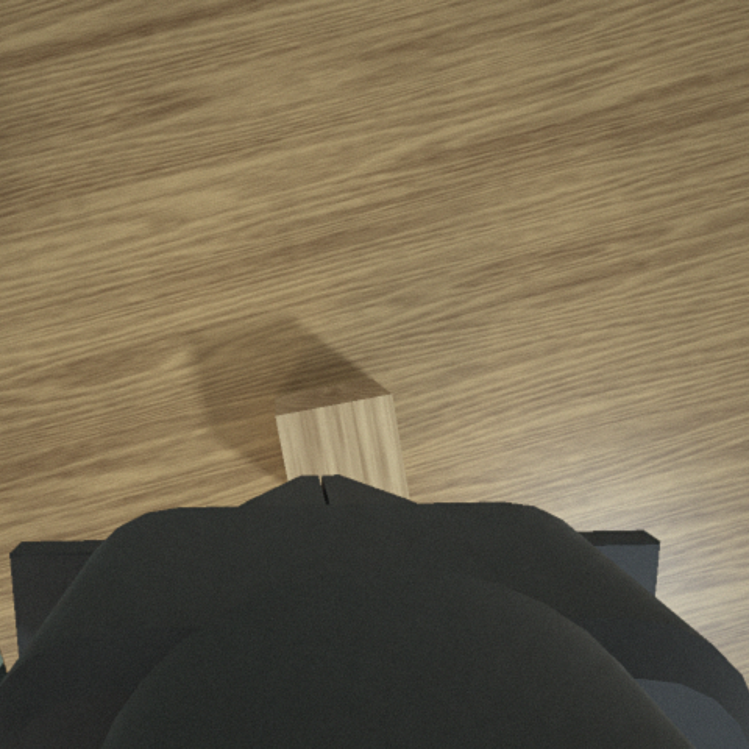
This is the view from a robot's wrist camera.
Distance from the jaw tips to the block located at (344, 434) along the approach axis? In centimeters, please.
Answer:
11.9 cm
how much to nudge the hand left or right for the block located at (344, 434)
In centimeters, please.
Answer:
2.0 cm right
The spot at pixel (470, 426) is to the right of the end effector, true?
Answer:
yes
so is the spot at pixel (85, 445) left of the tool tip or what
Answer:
yes
